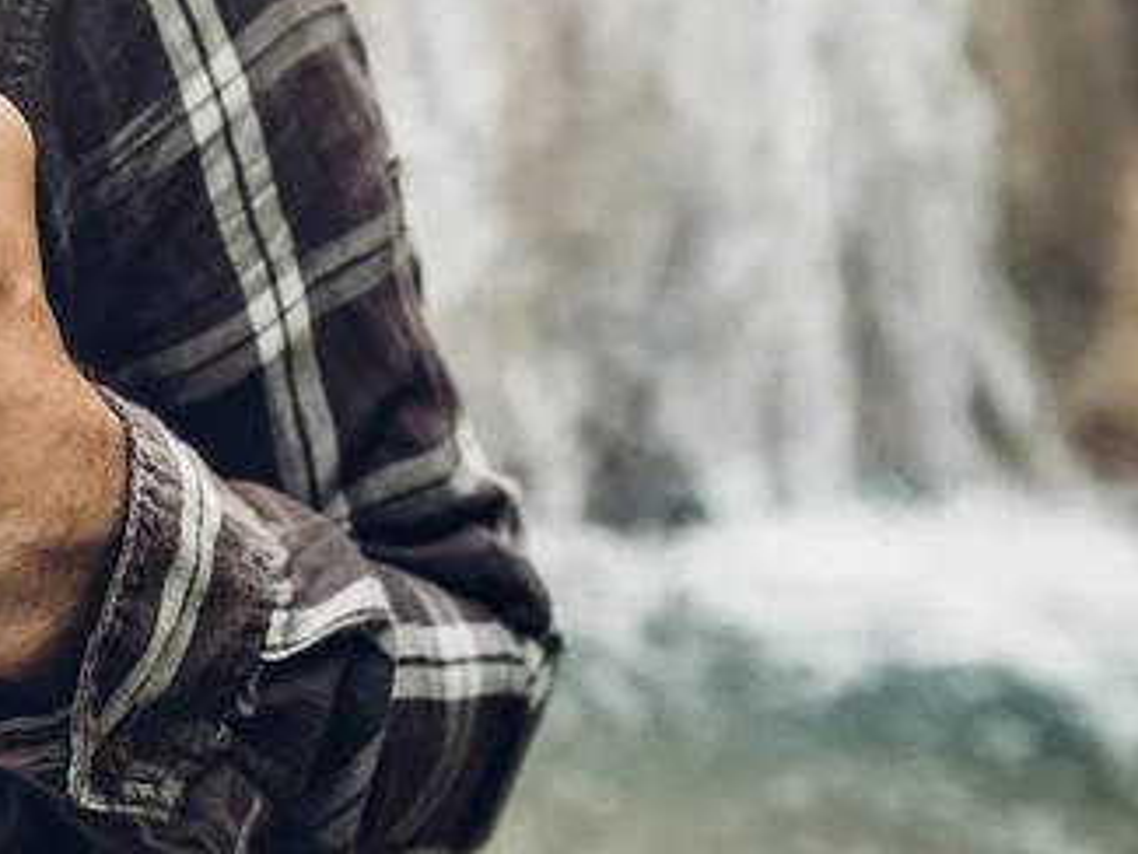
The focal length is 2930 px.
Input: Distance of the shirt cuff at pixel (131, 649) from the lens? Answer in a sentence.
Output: Measured from the camera, the shirt cuff at pixel (131, 649) is 639 millimeters away.
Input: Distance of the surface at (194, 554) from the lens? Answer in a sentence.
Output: Measured from the camera, the surface at (194, 554) is 648 millimeters away.
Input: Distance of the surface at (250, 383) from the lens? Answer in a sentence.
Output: Measured from the camera, the surface at (250, 383) is 701 millimeters away.
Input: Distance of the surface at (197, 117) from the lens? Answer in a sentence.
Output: Measured from the camera, the surface at (197, 117) is 687 millimeters away.
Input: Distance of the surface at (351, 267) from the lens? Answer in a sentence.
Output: Measured from the camera, the surface at (351, 267) is 705 millimeters away.
